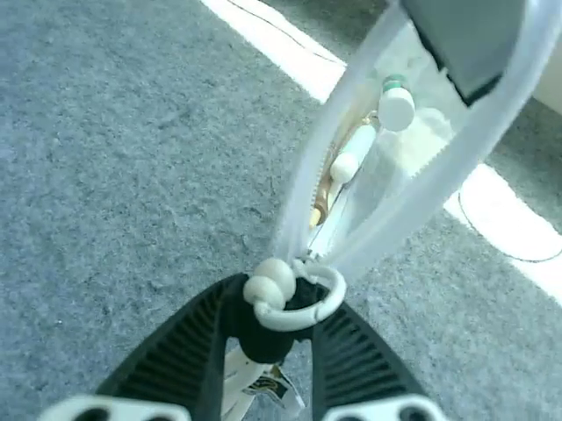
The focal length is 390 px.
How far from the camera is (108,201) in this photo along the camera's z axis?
0.879 ft

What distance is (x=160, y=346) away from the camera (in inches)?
3.52

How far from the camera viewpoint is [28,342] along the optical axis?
0.215 metres

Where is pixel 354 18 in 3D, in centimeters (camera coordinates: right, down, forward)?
(6.9, -20.9, 43.2)

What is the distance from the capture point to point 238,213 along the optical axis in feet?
0.915

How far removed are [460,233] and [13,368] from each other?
30.0 centimetres

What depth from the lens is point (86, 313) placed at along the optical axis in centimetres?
22.8

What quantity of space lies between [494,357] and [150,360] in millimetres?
243

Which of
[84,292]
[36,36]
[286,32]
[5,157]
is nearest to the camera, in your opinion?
[84,292]

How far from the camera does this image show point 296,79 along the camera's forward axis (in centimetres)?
36.6

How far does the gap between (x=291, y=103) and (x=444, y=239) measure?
0.171 m

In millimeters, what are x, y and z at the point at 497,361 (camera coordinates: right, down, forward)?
(132, 97, 254)

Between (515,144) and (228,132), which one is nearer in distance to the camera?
(228,132)

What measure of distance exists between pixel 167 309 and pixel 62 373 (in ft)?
0.199

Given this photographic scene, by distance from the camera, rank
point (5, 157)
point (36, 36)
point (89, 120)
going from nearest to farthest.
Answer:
point (5, 157) → point (89, 120) → point (36, 36)

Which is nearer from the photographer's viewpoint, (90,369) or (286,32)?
(90,369)

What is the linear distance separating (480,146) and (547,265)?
0.799 feet

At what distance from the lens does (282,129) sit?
329 mm

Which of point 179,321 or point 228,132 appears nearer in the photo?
point 179,321

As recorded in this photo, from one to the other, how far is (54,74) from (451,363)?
36.3 cm

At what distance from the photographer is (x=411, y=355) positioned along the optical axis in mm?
247

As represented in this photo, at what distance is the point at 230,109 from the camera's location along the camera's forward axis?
33.2 centimetres

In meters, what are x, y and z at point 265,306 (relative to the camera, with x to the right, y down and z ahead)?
(-0.006, 0.024, 0.100)
